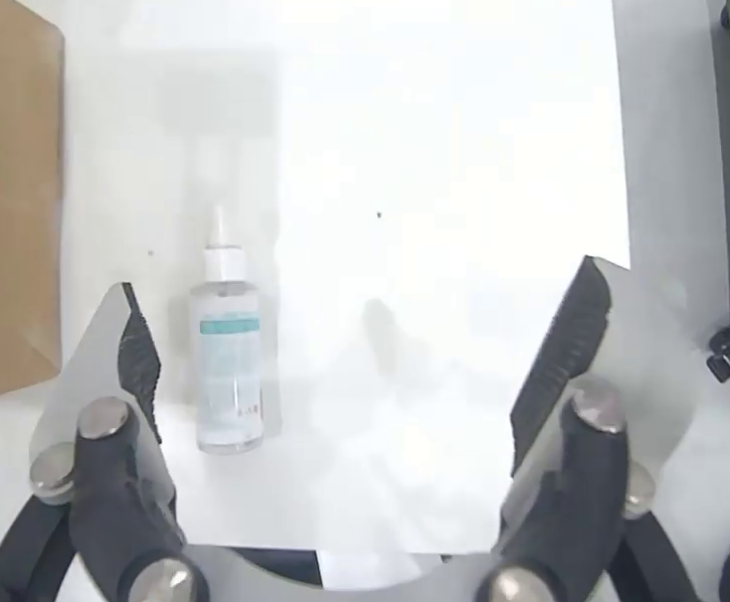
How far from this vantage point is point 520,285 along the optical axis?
0.915 feet

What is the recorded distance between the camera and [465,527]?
29.0cm

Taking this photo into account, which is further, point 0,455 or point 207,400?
point 0,455

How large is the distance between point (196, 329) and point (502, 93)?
0.225m

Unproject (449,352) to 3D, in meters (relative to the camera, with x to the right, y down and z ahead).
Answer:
(0.048, 0.031, 0.286)

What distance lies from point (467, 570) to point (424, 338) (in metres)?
0.226

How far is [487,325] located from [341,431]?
110 mm

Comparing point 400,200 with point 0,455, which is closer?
point 400,200

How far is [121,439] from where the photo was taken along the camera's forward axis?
8.1 cm

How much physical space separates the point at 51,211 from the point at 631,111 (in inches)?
35.53

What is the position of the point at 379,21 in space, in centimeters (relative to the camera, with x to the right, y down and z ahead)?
(0.7, -16.9, 27.7)

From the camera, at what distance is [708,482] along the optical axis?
0.863m

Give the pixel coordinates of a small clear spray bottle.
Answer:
[226, 353]

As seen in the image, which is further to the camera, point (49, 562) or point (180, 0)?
point (180, 0)

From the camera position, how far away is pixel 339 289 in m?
0.292

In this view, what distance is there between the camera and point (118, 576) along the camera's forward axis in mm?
64

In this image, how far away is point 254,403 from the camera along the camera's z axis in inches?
11.19

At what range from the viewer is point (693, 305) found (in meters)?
0.841
